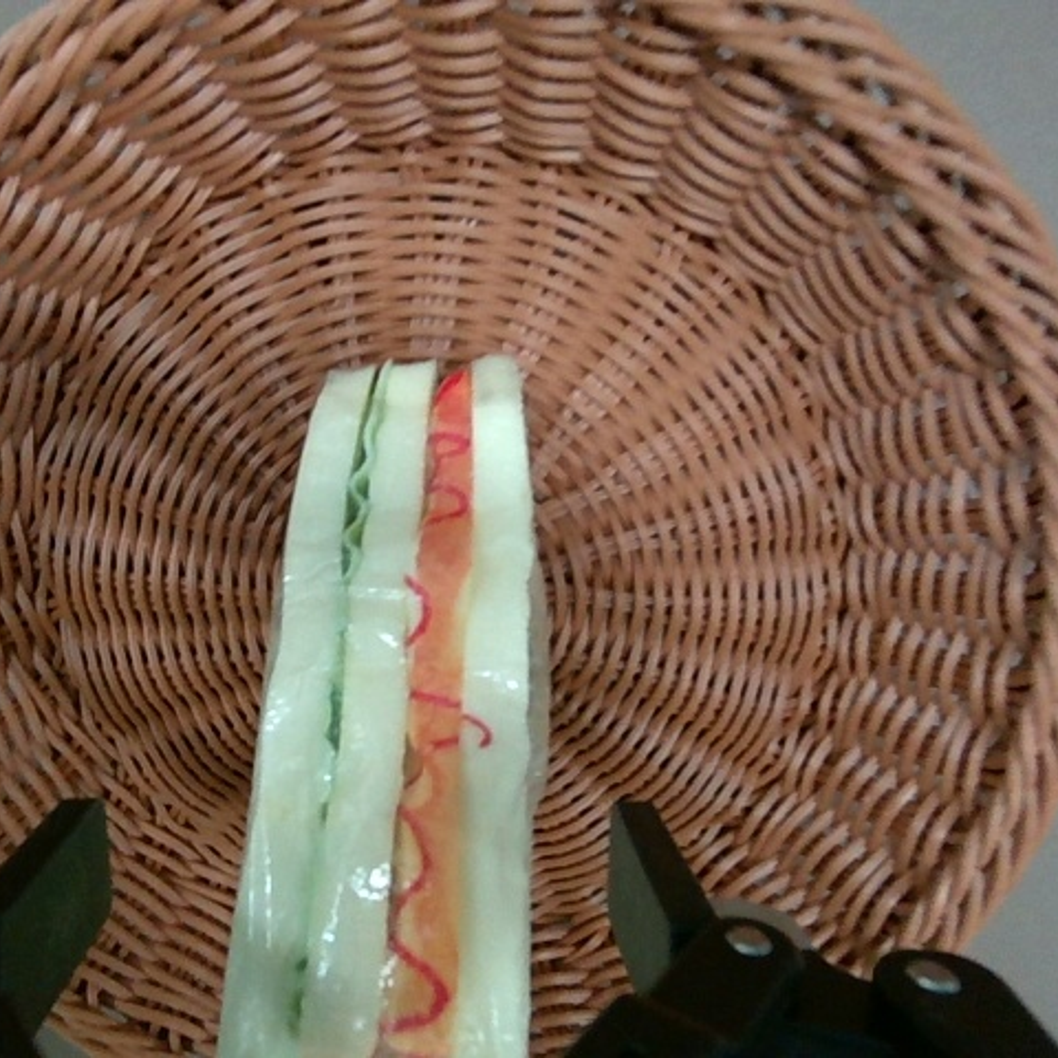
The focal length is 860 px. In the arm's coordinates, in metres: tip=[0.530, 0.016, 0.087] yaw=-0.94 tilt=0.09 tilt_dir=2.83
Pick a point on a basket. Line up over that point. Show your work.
Basket: at (792, 320)
Going straight down, the gripper lands at: (365, 814)
Gap right in the image ≈ 0.096 m
Gap up in the image ≈ 0.092 m
Image right, in the arm's axes = (cos(yaw), sin(yaw)) = (cos(-0.94), sin(-0.94)) = (0.590, -0.808)
Image up, in the arm's axes = (-sin(yaw), cos(yaw)) = (0.808, 0.590)
Move = gap right × image right + gap up × image up = 0.096 × (0.590, -0.808) + 0.092 × (0.808, 0.590) = (0.131, -0.023) m
Target = tip + move = (0.530, 0.016) + (0.131, -0.023) = (0.661, -0.007) m
Length of the move = √(0.131² + (-0.023)²) = 0.133 m
Lined up before moving (within 0.02 m)? 0.133 ≥ 0.02, so no
